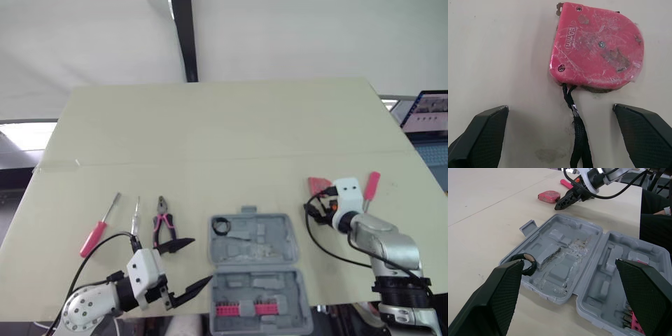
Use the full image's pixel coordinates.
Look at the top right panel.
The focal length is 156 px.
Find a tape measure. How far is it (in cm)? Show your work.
Position in the image: (597, 52)
Opposite edges: (554, 41), (643, 56)
Size in the image = sqrt((643 - 554)^2 + (56 - 41)^2) = 90 px
True size ≈ 5.8 cm
Distance from the camera = focal length * true size / size in the image = 156 * 5.8 / 90 = 10.1 cm
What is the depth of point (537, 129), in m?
0.103
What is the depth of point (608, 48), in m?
0.100
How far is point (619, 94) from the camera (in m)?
0.111
